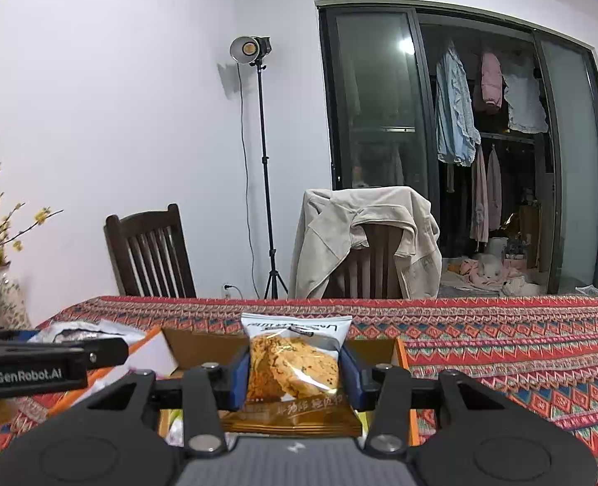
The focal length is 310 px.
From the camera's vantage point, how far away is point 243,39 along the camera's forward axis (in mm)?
1508

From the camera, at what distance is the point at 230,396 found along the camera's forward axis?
8.3 cm

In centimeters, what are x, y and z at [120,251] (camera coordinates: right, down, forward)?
(-56.3, 1.1, 85.9)

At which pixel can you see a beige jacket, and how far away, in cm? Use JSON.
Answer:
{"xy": [363, 238], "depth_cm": 114.5}

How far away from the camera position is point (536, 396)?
26.2 cm

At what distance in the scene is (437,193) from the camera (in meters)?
1.805

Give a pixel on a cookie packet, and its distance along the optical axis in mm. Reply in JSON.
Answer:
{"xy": [295, 370], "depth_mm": 119}

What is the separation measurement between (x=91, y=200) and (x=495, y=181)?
3.209m

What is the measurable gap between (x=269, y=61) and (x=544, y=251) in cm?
337.3

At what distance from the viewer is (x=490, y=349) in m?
0.389

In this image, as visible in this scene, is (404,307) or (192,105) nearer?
(404,307)

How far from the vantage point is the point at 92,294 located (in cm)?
76.9

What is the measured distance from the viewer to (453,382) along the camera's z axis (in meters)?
0.075

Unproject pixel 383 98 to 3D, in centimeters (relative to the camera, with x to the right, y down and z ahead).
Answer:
(55.8, -97.5, 185.2)

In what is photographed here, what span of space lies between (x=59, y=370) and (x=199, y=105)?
5.158 ft

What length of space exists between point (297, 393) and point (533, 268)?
3950mm

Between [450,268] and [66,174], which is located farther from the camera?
[450,268]

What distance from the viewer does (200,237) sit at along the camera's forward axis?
1.405m

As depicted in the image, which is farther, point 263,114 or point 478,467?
point 263,114
